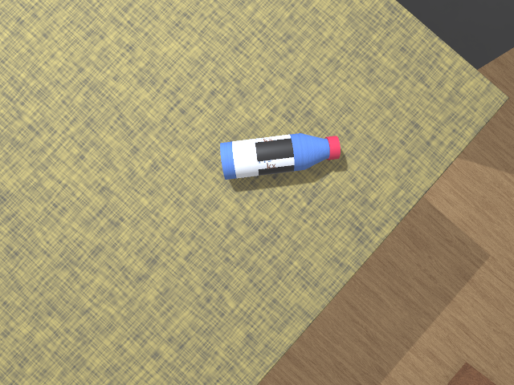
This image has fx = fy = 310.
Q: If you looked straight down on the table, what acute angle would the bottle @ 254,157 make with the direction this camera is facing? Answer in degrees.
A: Approx. 82 deg.
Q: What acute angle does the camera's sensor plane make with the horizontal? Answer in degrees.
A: Approx. 2 deg.
